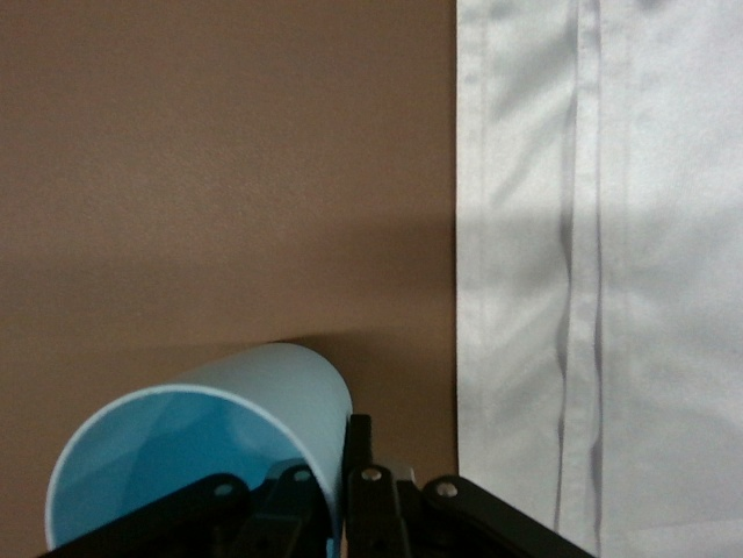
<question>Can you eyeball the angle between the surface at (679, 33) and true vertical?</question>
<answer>90°</answer>
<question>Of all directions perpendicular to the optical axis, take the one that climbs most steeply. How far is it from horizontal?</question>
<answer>7°</answer>
